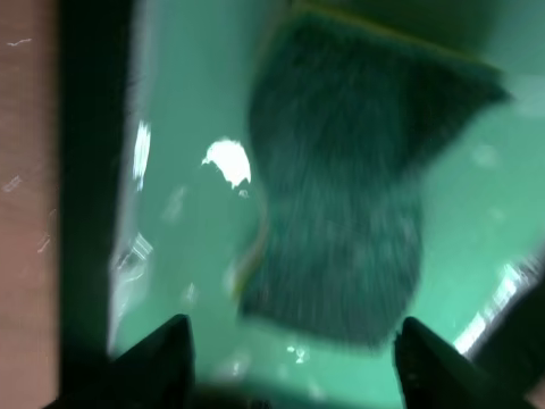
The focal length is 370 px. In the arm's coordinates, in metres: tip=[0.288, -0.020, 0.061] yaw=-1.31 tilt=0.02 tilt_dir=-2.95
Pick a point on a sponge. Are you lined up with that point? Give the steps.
Sponge: at (338, 194)
Spot straight below the gripper: (291, 244)
Gap right in the picture ≈ 0.016 m
Gap up in the picture ≈ 0.020 m
Picture right, in the arm's axes = (cos(yaw), sin(yaw)) = (cos(-1.31), sin(-1.31)) = (0.258, -0.966)
Picture up, in the arm's axes = (-sin(yaw), cos(yaw)) = (0.966, 0.258)
Move = gap right * picture right + gap up * picture up = 0.016 * (0.258, -0.966) + 0.020 * (0.966, 0.258) = (0.023, -0.010) m
Target = tip + move = (0.288, -0.020) + (0.023, -0.010) = (0.311, -0.030) m
Distance to move = sqrt(0.023^2 + (-0.010)^2) = 0.025 m
Lined up (within 0.02 m)? 0.025 >= 0.02, so no
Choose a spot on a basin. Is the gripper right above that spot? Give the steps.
Basin: at (497, 159)
Spot straight below the gripper: (291, 244)
Gap right in the picture ≈ 0.077 m
Gap up in the picture ≈ 0.026 m
Picture right, in the arm's axes = (cos(yaw), sin(yaw)) = (cos(-1.31), sin(-1.31)) = (0.258, -0.966)
Picture up, in the arm's axes = (-sin(yaw), cos(yaw)) = (0.966, 0.258)
Move = gap right * picture right + gap up * picture up = 0.077 * (0.258, -0.966) + 0.026 * (0.966, 0.258) = (0.045, -0.068) m
Target = tip + move = (0.288, -0.020) + (0.045, -0.068) = (0.333, -0.088) m
Distance to move = sqrt(0.045^2 + (-0.068)^2) = 0.082 m
Lined up (within 0.02 m)? 0.082 >= 0.02, so no
